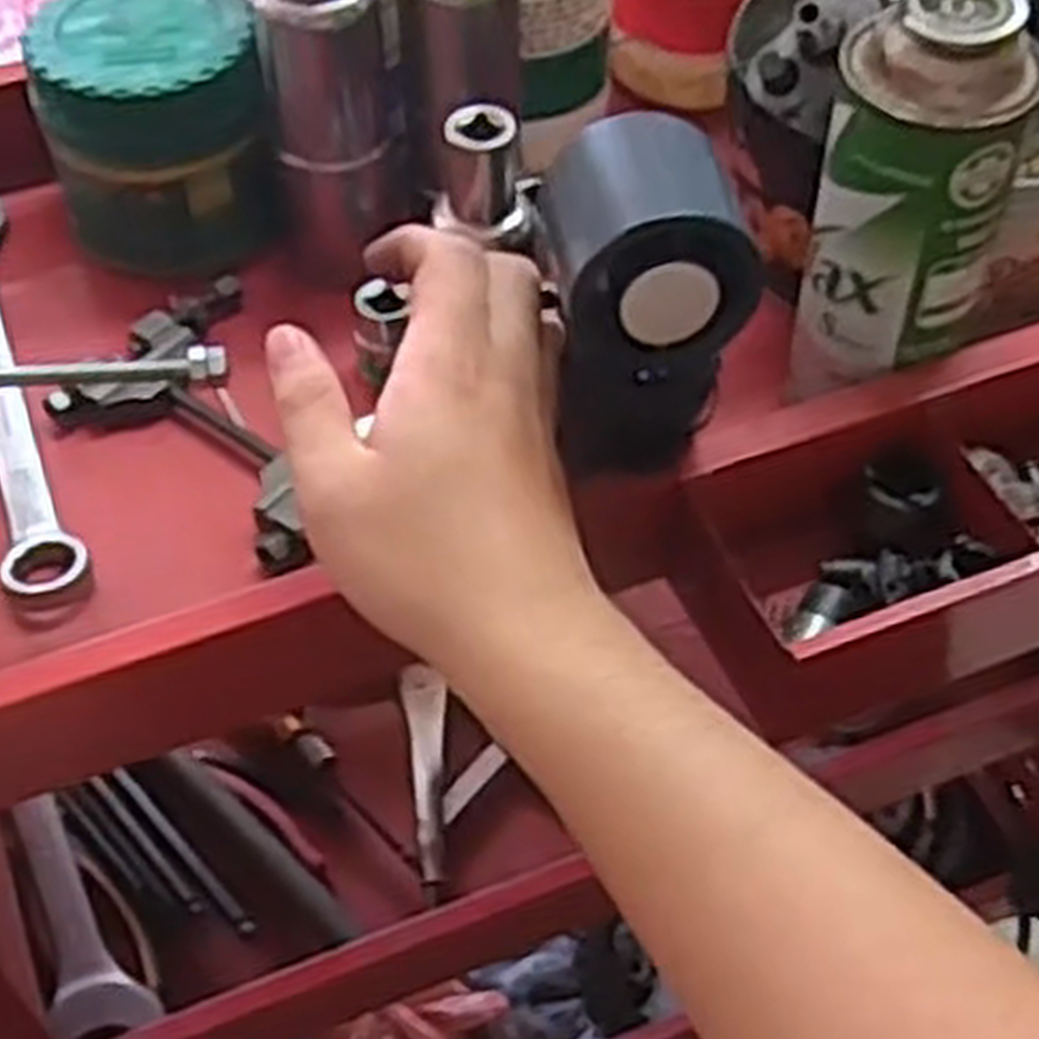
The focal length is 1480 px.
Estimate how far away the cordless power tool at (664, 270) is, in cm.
49.1
